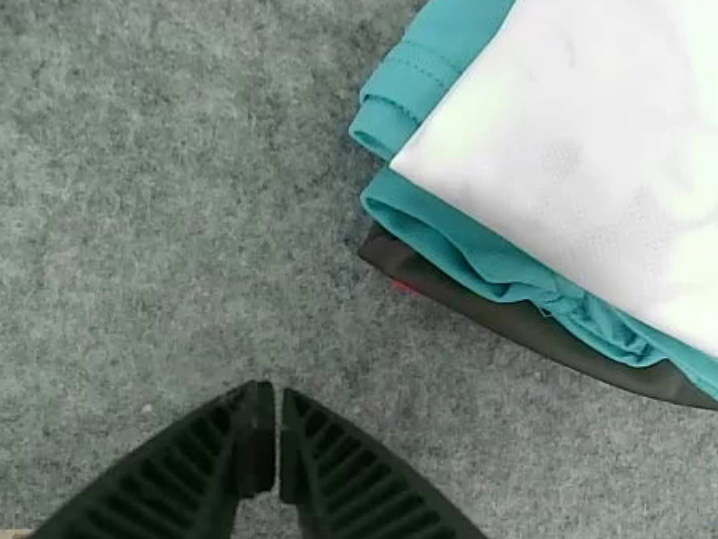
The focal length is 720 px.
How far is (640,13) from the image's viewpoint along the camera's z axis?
185 mm

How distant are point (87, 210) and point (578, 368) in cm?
16.6

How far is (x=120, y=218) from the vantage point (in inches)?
9.10

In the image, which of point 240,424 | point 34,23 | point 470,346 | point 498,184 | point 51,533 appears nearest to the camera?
point 51,533

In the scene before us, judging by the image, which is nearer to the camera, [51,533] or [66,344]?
[51,533]

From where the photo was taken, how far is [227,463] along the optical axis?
0.354ft

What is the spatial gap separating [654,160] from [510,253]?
4.4 centimetres

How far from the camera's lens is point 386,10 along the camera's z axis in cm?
24.2

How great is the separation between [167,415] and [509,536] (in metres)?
0.133

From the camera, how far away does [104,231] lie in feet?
0.756

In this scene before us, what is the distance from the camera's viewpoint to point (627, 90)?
18.3 cm

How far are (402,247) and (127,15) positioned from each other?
11.3cm

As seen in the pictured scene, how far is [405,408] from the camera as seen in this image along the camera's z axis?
0.836ft

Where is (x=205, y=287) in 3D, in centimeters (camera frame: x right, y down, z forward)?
(-5.1, 0.6, 23.8)

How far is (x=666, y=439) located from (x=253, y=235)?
0.563ft

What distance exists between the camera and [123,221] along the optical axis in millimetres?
231

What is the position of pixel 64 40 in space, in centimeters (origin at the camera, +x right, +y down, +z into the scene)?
(-9.2, -7.1, 22.4)

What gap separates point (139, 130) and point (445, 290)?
110 millimetres

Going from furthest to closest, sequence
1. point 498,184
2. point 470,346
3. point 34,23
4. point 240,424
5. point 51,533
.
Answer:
1. point 470,346
2. point 34,23
3. point 498,184
4. point 240,424
5. point 51,533

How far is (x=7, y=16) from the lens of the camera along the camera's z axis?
0.220 meters

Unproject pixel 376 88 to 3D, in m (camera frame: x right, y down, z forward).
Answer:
(0.005, -0.049, 0.197)

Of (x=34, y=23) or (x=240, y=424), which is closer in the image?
(x=240, y=424)

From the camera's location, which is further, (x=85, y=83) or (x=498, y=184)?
(x=85, y=83)
